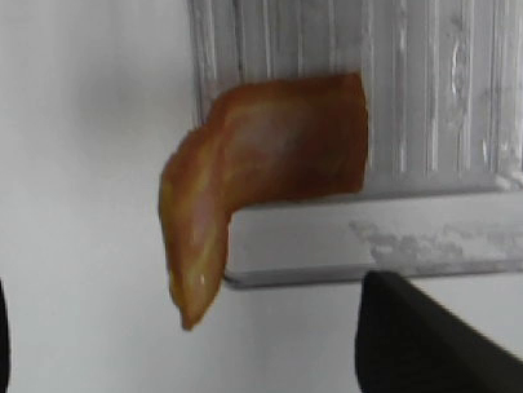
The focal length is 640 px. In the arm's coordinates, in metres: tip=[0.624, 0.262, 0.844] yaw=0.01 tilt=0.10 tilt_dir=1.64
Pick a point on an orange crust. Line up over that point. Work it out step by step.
Orange crust: at (279, 141)
Where the gripper would land: (179, 253)
Error right in the image ≈ 0.036 m
Error up in the image ≈ 0.008 m
Image right, in the arm's axes = (cos(yaw), sin(yaw)) = (cos(0.01), sin(0.01)) = (1.000, 0.010)
Image up, in the arm's axes = (-sin(yaw), cos(yaw)) = (-0.010, 1.000)
Move = error right × image right + error up × image up = 0.036 × (1.000, 0.010) + 0.008 × (-0.010, 1.000) = (0.036, 0.008) m
Target = tip + move = (0.624, 0.262) + (0.036, 0.008) = (0.660, 0.270) m
Distance to move = √(0.036² + 0.008²) = 0.037 m
Lined up before moving (within 0.02 m)? 0.037 ≥ 0.02, so no
